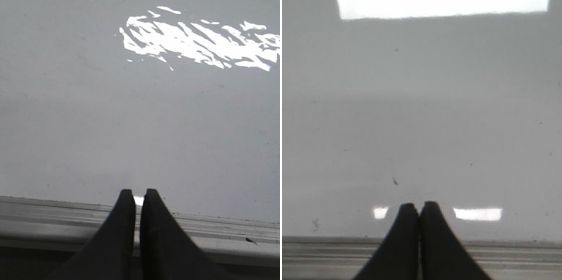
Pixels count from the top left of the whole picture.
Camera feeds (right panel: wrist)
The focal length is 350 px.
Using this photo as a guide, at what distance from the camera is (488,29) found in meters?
0.174

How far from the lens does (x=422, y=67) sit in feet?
0.566

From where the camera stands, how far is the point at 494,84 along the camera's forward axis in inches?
6.81

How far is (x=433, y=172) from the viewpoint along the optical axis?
0.171 m

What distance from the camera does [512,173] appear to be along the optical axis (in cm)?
17.2

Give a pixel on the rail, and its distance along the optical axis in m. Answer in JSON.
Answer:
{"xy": [547, 255], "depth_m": 0.165}

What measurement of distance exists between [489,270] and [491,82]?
8.8cm

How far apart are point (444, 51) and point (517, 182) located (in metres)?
0.072

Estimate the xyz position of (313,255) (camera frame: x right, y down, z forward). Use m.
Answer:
(-0.049, 0.052, 0.163)

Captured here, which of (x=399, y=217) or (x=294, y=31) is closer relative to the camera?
(x=399, y=217)

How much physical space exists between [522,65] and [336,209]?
113 mm

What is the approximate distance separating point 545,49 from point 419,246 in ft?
0.416

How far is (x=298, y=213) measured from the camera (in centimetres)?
16.8

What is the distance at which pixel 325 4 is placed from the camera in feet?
0.567

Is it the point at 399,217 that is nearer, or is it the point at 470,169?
the point at 399,217

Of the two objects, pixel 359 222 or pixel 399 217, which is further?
pixel 359 222

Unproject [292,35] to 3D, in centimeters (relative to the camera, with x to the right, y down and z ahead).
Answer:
(-6.3, -5.0, 17.2)

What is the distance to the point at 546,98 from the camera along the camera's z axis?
174 millimetres
